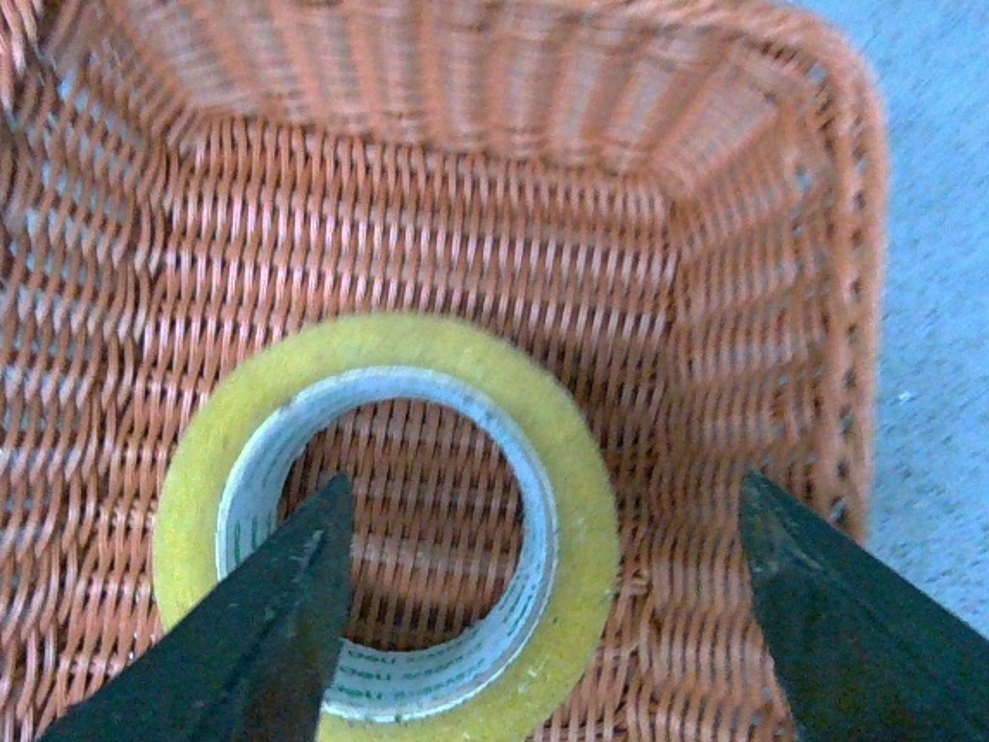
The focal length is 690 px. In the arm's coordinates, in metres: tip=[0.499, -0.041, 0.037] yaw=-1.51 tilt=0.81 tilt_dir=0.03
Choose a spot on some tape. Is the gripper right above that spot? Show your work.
Tape: pixel (494, 682)
Going straight down, the gripper lands at: (486, 514)
Offset right in the picture ≈ 0.000 m
Offset up in the picture ≈ -0.039 m
Picture right, in the arm's axes = (cos(yaw), sin(yaw)) = (cos(-1.51), sin(-1.51)) = (0.061, -0.998)
Picture up, in the arm's axes = (-sin(yaw), cos(yaw)) = (0.998, 0.061)
Move = offset right · picture right + offset up · picture up = 0.000 · (0.061, -0.998) + (-0.039) · (0.998, 0.061) = (-0.039, -0.002) m
New position = tip + move = (0.499, -0.041) + (-0.039, -0.002) = (0.460, -0.043) m
Distance to move = √((-0.039)² + (-0.002)²) = 0.039 m
Lined up (within 0.02 m)? 0.039 ≥ 0.02, so no
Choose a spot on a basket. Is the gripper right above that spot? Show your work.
Basket: pixel (232, 133)
Going straight down, the gripper lands at: (486, 514)
Offset right in the picture ≈ -0.090 m
Offset up in the picture ≈ 0.125 m
Picture right, in the arm's axes = (cos(yaw), sin(yaw)) = (cos(-1.51), sin(-1.51)) = (0.061, -0.998)
Picture up, in the arm's axes = (-sin(yaw), cos(yaw)) = (0.998, 0.061)
Move = offset right · picture right + offset up · picture up = -0.090 · (0.061, -0.998) + 0.125 · (0.998, 0.061) = (0.119, 0.097) m
New position = tip + move = (0.499, -0.041) + (0.119, 0.097) = (0.618, 0.056) m
Distance to move = √(0.119² + 0.097²) = 0.154 m
Lined up (within 0.02 m)? 0.154 ≥ 0.02, so no
